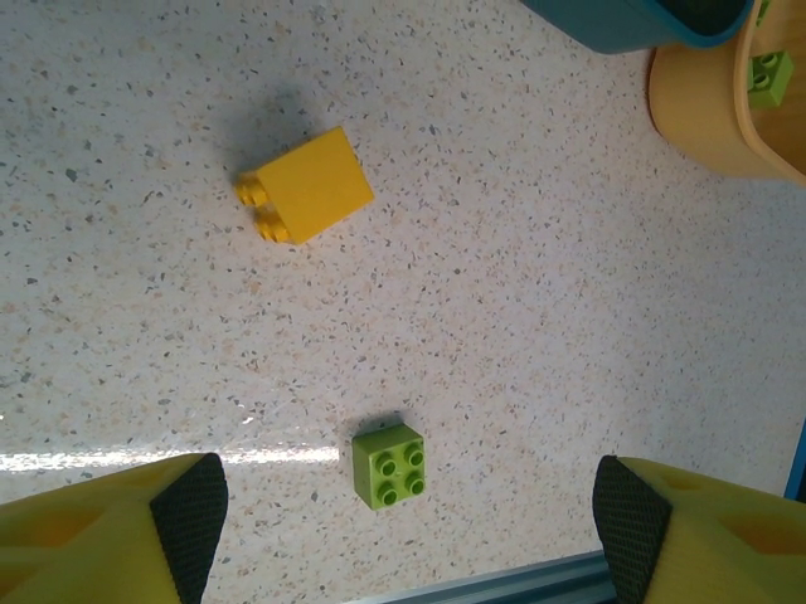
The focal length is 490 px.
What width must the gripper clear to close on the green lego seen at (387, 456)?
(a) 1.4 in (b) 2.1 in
(a)
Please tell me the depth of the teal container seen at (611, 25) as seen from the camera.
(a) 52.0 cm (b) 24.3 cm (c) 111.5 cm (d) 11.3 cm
(b)
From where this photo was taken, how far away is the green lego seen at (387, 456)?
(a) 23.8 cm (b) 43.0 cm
(a)
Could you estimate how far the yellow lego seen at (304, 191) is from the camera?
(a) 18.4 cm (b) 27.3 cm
(a)
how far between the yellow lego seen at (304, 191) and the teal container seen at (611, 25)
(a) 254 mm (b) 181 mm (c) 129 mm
(b)
